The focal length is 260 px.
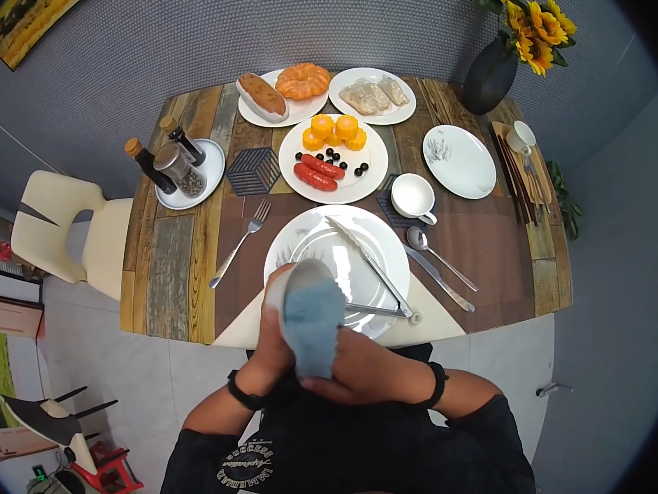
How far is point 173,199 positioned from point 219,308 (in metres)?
0.268

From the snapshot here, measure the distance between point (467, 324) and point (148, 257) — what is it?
2.282 feet

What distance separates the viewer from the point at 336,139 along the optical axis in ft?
1.629

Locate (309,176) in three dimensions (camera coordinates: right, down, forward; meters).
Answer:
(-0.036, -0.133, 0.472)

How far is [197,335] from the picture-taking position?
0.427m

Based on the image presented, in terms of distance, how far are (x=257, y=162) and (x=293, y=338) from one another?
1.325 feet

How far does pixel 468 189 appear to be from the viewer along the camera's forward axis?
0.507 meters

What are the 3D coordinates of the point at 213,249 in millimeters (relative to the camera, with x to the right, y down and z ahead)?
(-230, 5, 469)

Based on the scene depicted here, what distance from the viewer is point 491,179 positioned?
0.502 meters

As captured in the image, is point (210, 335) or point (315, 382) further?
point (210, 335)

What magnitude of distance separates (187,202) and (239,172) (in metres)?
0.134

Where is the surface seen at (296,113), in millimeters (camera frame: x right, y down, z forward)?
(-73, -316, 541)

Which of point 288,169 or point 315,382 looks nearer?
point 315,382

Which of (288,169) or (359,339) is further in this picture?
(288,169)

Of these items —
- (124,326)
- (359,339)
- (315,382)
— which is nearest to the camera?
(315,382)

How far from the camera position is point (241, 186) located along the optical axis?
19.84 inches

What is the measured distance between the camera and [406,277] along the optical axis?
0.440m

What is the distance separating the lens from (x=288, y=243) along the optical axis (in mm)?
459

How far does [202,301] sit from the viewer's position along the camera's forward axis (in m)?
0.444

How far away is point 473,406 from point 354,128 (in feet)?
1.732

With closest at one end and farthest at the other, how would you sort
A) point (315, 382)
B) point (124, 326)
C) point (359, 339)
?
point (315, 382) → point (359, 339) → point (124, 326)

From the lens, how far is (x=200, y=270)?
0.458 m

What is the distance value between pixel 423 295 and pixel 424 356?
0.272 metres
